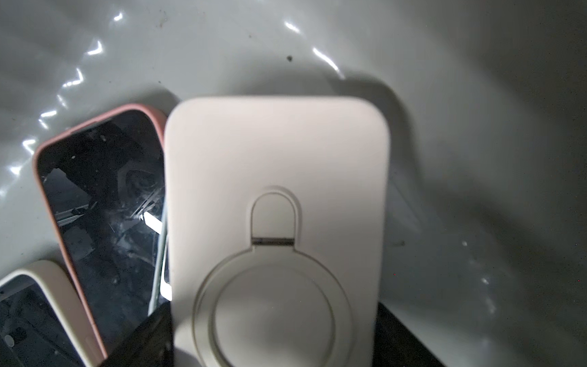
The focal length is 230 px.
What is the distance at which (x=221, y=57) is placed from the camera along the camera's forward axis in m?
0.090

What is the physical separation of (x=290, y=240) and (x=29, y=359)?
171 millimetres

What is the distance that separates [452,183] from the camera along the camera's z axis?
99 millimetres

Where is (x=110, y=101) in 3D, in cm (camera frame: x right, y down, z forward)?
(-8.5, -3.5, 9.8)

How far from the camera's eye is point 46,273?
0.363 feet

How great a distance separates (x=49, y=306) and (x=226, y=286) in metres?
0.118

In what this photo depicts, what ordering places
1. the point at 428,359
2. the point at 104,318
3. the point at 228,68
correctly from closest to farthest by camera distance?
the point at 428,359
the point at 228,68
the point at 104,318

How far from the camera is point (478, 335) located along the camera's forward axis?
10.9cm

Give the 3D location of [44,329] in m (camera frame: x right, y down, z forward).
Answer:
(-0.136, 0.075, 0.113)

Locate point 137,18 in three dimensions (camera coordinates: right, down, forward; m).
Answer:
(-0.066, -0.065, 0.091)

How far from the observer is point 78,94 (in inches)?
3.89

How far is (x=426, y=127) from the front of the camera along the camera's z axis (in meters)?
0.092

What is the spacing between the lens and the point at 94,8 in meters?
0.091

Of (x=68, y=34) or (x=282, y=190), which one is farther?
(x=68, y=34)

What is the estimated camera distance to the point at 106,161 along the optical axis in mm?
97

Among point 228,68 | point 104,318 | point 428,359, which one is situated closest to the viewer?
point 428,359

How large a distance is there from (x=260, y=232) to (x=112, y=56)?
0.099m

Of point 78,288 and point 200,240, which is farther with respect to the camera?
point 78,288

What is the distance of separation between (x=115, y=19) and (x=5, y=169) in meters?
0.097

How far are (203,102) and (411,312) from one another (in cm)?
11.9

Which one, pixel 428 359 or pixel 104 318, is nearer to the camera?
pixel 428 359

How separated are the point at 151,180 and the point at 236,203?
0.173ft

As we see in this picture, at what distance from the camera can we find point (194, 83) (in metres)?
0.093
